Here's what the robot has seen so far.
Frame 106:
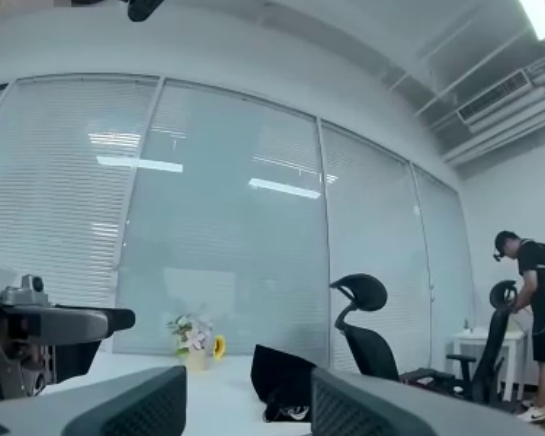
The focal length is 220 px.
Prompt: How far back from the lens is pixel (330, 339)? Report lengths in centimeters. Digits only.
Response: 106.2

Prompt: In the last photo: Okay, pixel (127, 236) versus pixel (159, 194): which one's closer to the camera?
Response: pixel (127, 236)

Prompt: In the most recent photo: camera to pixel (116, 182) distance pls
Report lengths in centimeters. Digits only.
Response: 92.0

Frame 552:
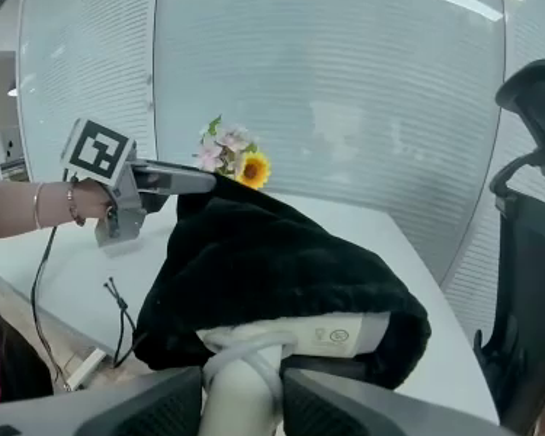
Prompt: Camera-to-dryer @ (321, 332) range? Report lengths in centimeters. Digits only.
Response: 11.0

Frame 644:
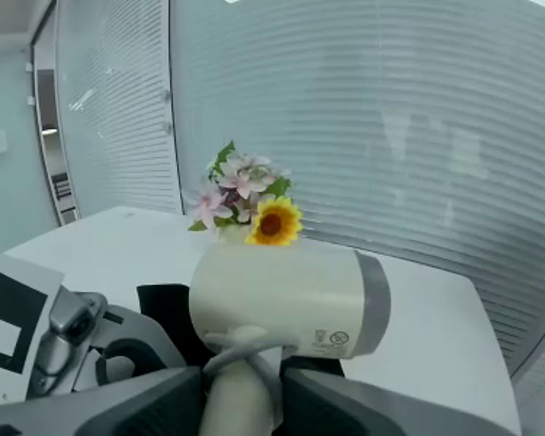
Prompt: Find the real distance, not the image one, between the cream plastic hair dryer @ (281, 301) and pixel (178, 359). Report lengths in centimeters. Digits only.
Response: 11.3

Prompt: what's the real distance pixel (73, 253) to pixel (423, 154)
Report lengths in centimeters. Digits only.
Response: 83.6

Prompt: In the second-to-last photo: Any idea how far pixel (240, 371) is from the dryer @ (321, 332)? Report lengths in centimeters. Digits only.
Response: 5.0

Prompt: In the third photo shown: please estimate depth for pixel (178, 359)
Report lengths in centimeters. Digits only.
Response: 14.5

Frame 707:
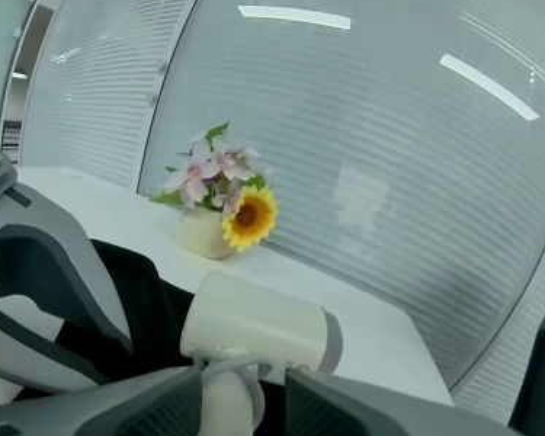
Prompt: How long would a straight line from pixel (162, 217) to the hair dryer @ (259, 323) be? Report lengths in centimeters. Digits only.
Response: 41.6

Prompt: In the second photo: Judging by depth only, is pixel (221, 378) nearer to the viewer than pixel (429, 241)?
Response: Yes.

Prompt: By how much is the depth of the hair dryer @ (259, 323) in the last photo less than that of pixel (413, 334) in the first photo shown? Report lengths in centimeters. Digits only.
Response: 123.8

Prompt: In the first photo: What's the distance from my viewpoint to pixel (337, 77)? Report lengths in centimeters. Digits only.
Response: 205.5

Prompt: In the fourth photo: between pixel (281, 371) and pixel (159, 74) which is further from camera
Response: pixel (159, 74)

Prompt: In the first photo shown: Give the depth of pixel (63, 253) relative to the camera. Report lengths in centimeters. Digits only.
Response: 70.3

